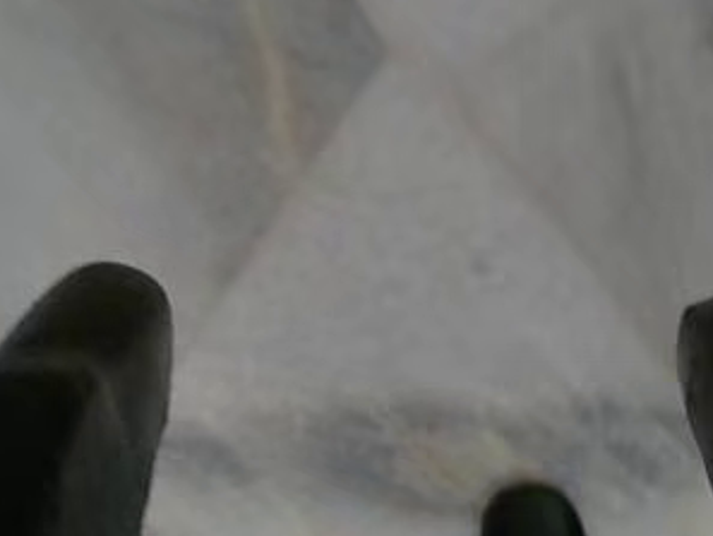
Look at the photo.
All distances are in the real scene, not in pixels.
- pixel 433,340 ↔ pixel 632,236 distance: 14.7 cm
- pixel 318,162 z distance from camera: 64.8 cm
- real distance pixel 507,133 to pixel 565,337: 13.9 cm
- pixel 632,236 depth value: 63.8 cm
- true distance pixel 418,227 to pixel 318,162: 7.9 cm
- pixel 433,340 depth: 64.0 cm
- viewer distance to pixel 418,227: 64.3 cm
